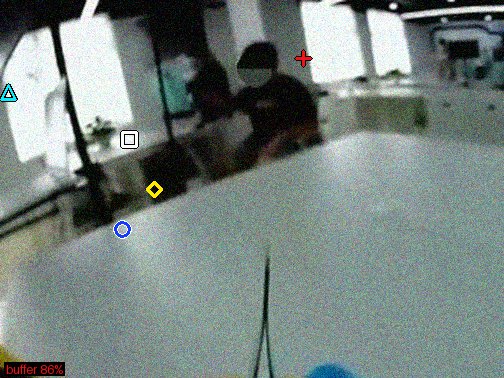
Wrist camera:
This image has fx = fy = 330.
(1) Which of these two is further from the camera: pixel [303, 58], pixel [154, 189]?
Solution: pixel [303, 58]
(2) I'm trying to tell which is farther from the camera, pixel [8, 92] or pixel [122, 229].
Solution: pixel [8, 92]
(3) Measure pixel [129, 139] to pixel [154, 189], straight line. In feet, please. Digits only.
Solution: 1.9
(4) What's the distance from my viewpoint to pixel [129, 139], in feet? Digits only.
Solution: 9.3
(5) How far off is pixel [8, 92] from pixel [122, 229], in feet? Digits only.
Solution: 12.6
